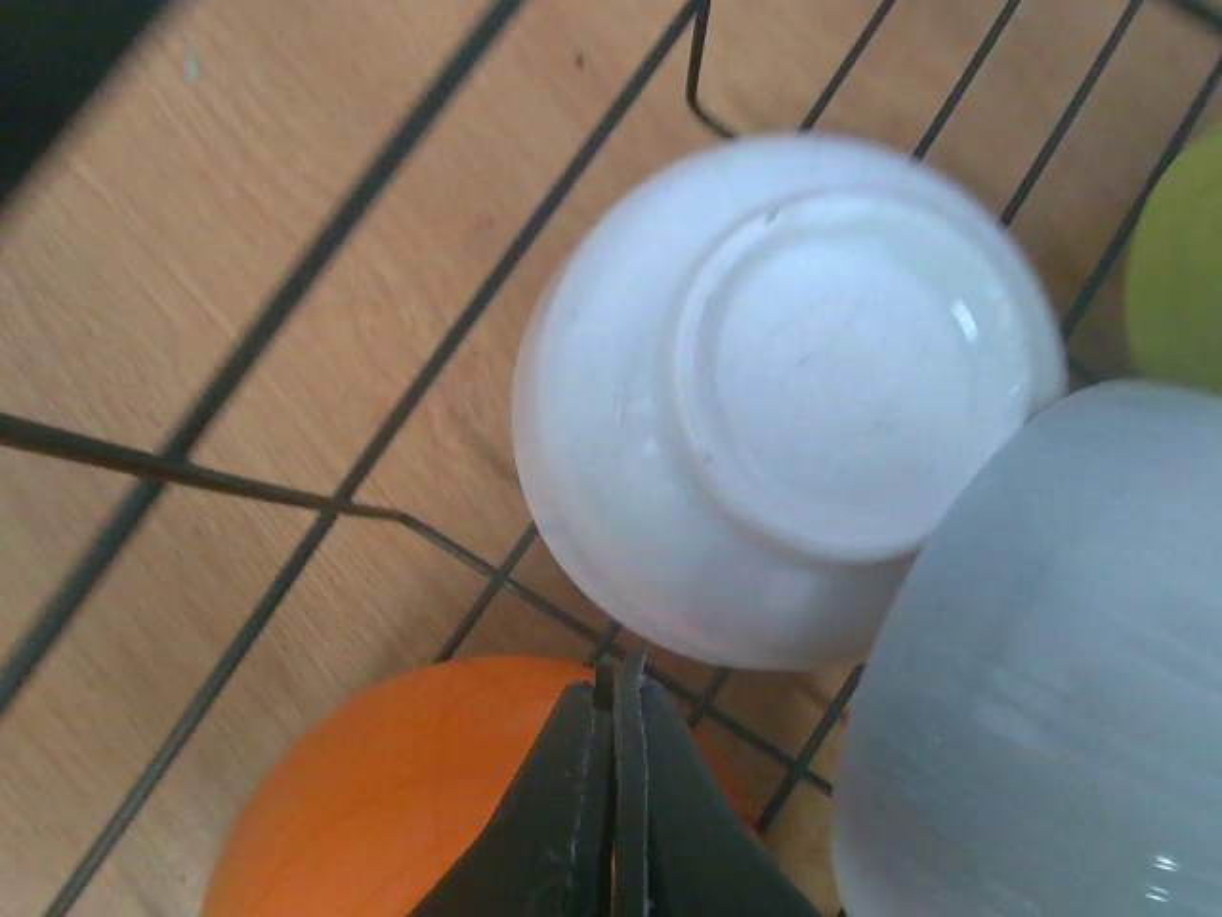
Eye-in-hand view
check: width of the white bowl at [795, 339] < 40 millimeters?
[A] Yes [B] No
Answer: B
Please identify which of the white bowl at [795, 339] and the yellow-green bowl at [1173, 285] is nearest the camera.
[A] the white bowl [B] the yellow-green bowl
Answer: A
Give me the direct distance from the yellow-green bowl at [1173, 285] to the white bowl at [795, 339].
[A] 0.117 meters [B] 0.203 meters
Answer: A
